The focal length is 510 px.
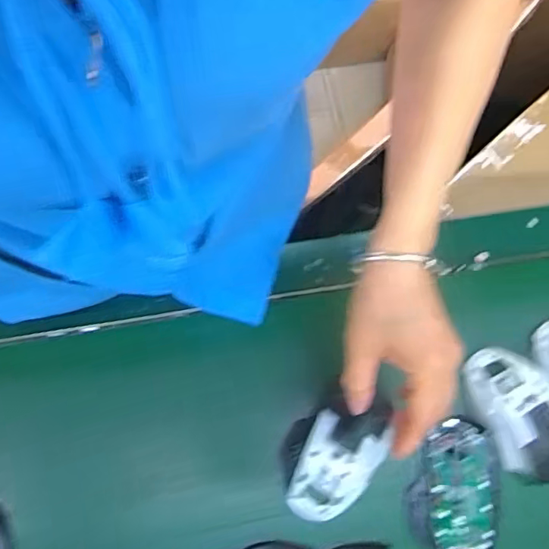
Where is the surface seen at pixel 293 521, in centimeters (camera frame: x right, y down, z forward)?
(1.6, 21.5, 44.8)

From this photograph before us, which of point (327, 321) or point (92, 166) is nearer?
point (92, 166)

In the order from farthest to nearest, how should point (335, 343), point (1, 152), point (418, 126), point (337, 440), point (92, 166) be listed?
point (335, 343), point (337, 440), point (418, 126), point (92, 166), point (1, 152)

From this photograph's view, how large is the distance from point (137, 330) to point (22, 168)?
0.338m

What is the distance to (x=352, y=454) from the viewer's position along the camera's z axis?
403 mm

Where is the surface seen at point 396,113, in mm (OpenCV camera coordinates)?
(84, -110, 350)

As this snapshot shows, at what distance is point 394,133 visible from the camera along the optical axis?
35.3 centimetres

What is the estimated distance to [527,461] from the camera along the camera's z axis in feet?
1.337

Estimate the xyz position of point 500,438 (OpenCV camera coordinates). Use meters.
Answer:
(0.187, 0.135, 0.423)

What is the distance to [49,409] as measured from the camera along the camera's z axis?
46.8 centimetres

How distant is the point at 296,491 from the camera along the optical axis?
41.0 centimetres

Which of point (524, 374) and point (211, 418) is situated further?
point (211, 418)

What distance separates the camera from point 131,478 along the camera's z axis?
46.4cm

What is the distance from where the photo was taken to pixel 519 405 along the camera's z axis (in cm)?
42.0

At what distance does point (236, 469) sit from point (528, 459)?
0.248 meters

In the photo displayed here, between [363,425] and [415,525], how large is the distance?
0.090m

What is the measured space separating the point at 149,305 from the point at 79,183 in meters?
0.273

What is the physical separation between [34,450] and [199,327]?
179 millimetres

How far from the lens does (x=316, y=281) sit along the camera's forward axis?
1.574ft

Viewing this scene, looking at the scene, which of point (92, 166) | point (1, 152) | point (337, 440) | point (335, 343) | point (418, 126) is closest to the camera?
point (1, 152)

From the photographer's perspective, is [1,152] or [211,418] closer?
[1,152]

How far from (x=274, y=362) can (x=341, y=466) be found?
0.124 meters

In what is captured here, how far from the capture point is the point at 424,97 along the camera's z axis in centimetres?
32.7
